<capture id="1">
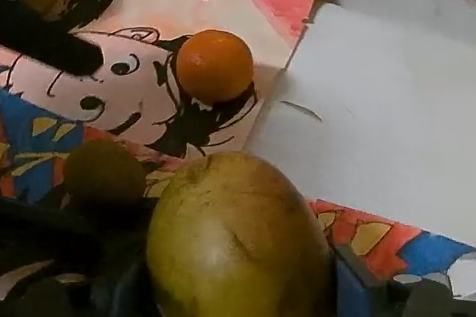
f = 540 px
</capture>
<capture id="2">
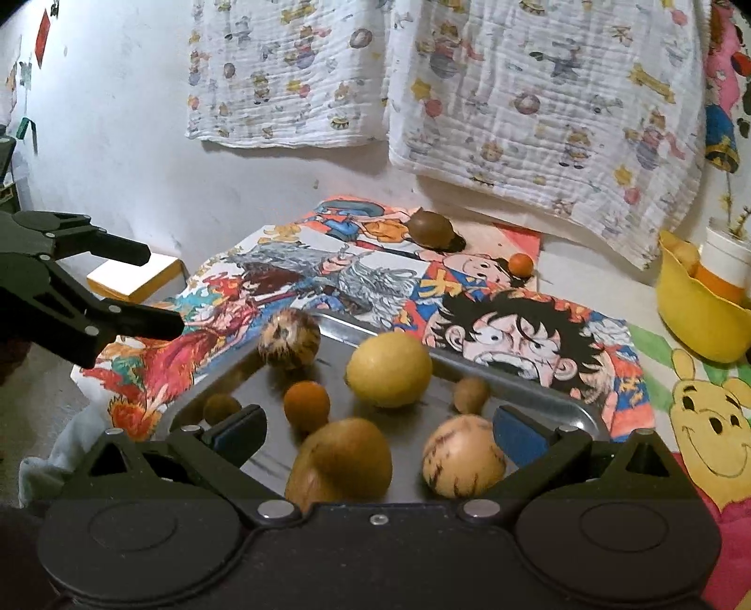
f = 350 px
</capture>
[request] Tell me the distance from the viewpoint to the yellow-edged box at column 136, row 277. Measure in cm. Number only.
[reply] 87.7
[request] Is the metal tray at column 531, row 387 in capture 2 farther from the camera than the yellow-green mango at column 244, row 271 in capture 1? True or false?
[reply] True.
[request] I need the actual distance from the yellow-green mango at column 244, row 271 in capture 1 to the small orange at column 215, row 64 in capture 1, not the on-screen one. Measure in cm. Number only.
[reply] 12.5
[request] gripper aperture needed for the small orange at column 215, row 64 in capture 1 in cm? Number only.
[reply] 3.5
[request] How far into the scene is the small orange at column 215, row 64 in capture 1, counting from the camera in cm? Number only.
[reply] 22.8
